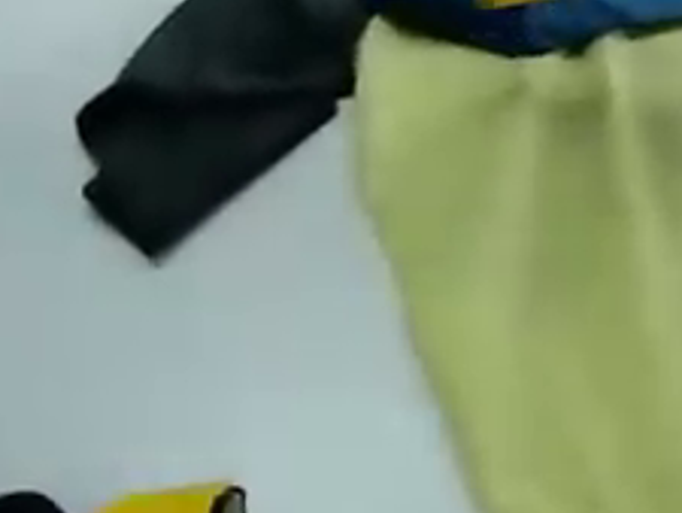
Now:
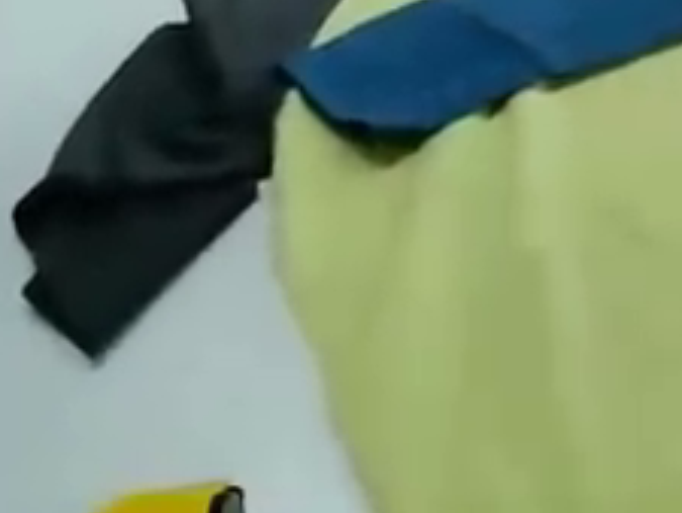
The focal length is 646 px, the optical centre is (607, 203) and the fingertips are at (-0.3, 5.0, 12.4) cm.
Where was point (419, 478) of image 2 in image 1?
[495, 389]
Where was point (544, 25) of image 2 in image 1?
out of view
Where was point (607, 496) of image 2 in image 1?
[680, 417]
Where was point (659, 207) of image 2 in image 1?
out of view
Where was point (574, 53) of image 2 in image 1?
[653, 6]
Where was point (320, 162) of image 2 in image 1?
[405, 84]
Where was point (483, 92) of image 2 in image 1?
[567, 33]
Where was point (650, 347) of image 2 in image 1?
out of view
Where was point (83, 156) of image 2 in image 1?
[155, 66]
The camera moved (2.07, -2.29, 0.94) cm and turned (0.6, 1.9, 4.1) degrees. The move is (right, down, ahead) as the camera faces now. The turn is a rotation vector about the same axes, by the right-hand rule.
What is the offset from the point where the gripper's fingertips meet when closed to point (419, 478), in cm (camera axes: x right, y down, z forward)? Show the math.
Match in image 1: (495, 389)
Lens distortion: too large to triangulate
Estimated depth ≈ 17.8 cm
Right of the camera ≈ -5.7 cm
Down from the camera ≈ 8.4 cm
Offset = (right, down, depth) - fingertips = (-5.7, 8.4, 17.8) - (-0.3, 5.0, 12.4) = (-5.4, 3.4, 5.4) cm
Would the fingertips close on that exact spot? no
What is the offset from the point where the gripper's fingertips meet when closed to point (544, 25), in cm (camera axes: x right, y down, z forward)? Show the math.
Match in image 1: out of view, so can't triangulate
Estimated depth ≈ 31.2 cm
Right of the camera ≈ -3.2 cm
Down from the camera ≈ -8.8 cm
Offset = (right, down, depth) - fingertips = (-3.2, -8.8, 31.2) - (-0.3, 5.0, 12.4) = (-2.9, -13.8, 18.8) cm
Would the fingertips close on that exact spot? no
